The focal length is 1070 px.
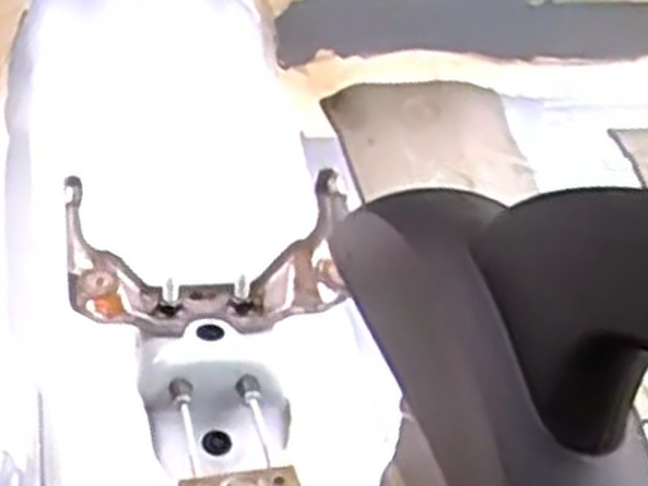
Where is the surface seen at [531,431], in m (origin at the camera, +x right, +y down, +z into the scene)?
(0.058, 0.053, 0.311)

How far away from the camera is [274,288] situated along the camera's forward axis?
62.2 cm

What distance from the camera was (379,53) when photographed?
1.095 meters

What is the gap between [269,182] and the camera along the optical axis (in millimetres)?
982

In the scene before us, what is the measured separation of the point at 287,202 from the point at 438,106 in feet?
0.596

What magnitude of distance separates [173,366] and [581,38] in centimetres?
73.5

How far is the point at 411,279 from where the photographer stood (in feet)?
1.247

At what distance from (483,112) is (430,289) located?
0.711 m

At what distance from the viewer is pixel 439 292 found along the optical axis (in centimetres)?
35.6

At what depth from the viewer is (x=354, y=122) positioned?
1021 mm

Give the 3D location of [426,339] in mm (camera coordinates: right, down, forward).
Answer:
(34, 33, 374)

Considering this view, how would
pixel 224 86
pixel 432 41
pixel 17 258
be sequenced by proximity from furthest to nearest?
pixel 432 41, pixel 224 86, pixel 17 258

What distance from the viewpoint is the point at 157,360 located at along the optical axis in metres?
0.592

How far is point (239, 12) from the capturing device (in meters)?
0.931

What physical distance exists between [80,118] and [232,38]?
0.150 meters

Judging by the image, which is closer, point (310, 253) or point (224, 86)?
point (310, 253)

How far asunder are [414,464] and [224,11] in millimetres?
587

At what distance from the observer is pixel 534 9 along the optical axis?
1121 mm

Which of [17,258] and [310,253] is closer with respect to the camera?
[310,253]

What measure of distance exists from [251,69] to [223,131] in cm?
6.1

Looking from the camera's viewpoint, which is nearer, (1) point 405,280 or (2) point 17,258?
(1) point 405,280

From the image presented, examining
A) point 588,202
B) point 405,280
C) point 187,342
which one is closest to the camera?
point 588,202

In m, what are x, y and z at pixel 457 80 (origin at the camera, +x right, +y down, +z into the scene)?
(0.134, -0.165, 1.123)
